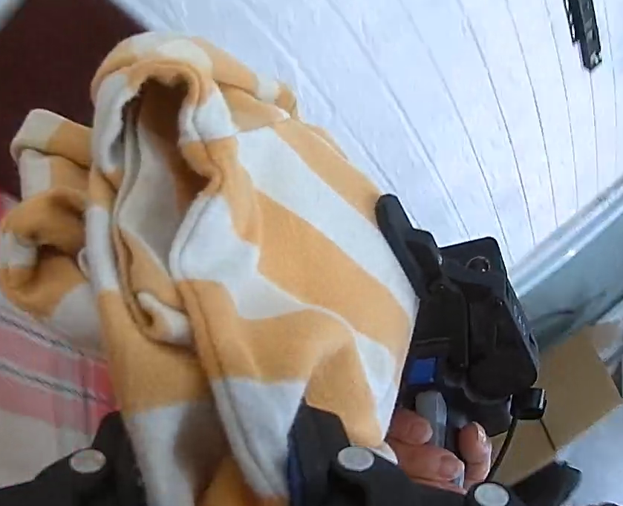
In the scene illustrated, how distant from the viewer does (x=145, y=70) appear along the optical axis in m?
0.10

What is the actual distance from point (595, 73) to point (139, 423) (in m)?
0.98

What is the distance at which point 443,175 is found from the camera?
2.601ft

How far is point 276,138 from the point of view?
14.6 centimetres

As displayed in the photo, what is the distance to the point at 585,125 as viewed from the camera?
0.83 metres

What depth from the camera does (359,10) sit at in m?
0.52

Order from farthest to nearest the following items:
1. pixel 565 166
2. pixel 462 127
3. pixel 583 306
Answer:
pixel 583 306 → pixel 565 166 → pixel 462 127

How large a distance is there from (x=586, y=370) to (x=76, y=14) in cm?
163.0

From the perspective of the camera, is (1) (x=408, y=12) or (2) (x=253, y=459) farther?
(1) (x=408, y=12)

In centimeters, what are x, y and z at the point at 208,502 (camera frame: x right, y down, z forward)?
(-2.0, 5.3, 8.6)

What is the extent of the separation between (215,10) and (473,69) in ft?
1.33

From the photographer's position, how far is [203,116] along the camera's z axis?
0.11 metres

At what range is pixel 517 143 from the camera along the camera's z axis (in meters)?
0.80

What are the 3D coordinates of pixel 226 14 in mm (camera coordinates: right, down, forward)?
(-85, -270, 461)

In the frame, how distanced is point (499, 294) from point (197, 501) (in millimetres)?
171

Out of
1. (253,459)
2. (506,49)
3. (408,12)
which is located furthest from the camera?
(506,49)

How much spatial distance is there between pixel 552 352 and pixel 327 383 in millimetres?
1566

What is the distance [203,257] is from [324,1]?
491 millimetres

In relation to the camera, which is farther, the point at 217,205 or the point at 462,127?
the point at 462,127

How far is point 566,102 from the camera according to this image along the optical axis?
0.77m

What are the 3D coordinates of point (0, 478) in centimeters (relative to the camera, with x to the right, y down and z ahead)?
(-21.6, 16.6, 24.4)

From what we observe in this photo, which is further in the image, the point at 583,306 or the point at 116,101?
the point at 583,306

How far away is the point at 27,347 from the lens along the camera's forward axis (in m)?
0.34
